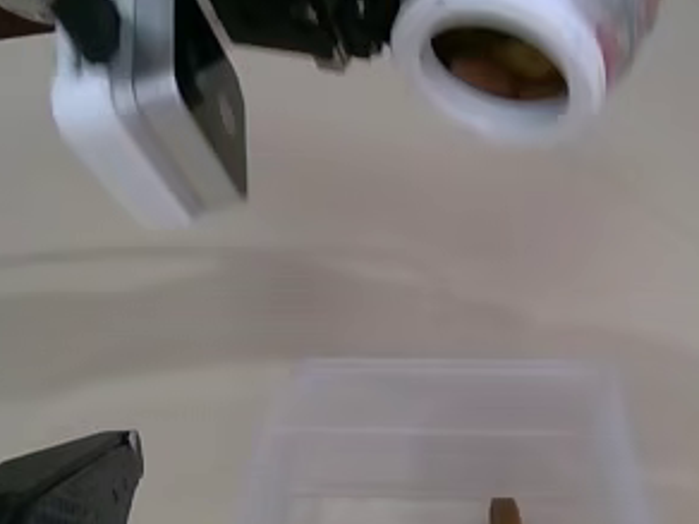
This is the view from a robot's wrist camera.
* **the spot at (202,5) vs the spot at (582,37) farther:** spot at (202,5)
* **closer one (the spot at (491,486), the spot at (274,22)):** spot at (274,22)
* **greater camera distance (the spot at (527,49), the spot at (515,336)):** spot at (515,336)
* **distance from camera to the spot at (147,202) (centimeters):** 22.9
